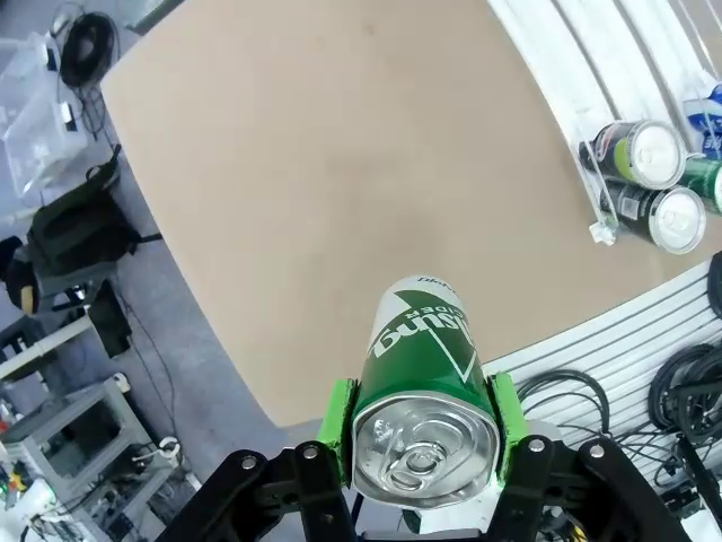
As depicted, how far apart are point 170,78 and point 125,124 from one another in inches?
4.00

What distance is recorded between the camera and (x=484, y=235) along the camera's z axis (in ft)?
1.430

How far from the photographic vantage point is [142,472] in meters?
1.806

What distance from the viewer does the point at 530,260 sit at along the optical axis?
17.00 inches

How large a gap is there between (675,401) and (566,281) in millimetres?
404

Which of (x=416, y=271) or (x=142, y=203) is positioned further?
(x=142, y=203)

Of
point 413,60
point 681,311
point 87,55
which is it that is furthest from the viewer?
point 87,55

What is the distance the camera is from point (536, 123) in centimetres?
38.8

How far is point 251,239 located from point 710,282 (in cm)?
72.2

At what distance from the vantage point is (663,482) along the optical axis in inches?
24.51

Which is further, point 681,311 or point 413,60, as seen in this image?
point 681,311

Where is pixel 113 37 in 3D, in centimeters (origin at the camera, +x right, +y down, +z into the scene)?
(-108.2, -104.4, 134.9)

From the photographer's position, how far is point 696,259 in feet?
1.254

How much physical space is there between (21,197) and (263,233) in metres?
1.967

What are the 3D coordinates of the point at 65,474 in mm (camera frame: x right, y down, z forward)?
(-1511, 1022, 1537)

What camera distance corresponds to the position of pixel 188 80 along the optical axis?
45.2 centimetres

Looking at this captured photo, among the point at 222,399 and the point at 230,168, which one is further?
the point at 222,399

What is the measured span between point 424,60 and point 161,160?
35.8 centimetres

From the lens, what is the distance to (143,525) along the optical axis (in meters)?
2.078

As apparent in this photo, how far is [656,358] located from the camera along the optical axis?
22.24 inches

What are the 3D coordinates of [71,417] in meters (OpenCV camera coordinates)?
(-1.314, 0.644, 1.462)

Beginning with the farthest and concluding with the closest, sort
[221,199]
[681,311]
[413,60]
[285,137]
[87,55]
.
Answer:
[87,55] > [681,311] > [221,199] > [285,137] > [413,60]

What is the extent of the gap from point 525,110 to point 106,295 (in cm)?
190.6
